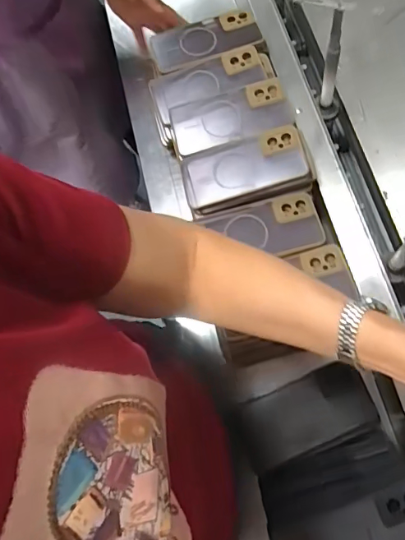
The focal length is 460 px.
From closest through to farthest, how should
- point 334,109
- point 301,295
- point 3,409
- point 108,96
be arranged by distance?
point 3,409 → point 301,295 → point 334,109 → point 108,96

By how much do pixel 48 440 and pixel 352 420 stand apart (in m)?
0.440

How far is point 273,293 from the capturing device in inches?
14.15

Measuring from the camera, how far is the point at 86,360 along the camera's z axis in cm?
25.2

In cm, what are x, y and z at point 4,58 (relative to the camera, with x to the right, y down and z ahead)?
(-29.0, -32.1, 67.7)

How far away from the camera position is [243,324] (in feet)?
1.253

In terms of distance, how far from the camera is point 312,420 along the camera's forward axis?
0.586m

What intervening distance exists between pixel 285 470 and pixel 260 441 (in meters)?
0.043

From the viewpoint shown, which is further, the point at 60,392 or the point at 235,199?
the point at 235,199

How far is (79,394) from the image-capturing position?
9.56 inches

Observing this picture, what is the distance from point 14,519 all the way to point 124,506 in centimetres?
6.7

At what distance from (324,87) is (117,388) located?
1.663ft

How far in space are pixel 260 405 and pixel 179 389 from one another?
17.2cm

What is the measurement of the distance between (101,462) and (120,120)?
2.354 ft

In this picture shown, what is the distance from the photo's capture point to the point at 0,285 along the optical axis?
230 mm

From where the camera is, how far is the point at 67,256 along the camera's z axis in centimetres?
27.5

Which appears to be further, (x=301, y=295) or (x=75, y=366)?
(x=301, y=295)

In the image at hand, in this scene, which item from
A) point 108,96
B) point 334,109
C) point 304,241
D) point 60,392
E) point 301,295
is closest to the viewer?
point 60,392

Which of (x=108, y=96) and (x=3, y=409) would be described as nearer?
(x=3, y=409)

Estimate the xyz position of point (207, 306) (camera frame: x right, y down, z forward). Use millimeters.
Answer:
(7, 25, 378)

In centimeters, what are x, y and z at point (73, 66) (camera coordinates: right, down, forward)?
(-21.3, -35.1, 76.0)

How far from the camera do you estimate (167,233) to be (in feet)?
1.158

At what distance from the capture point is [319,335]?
1.163 feet
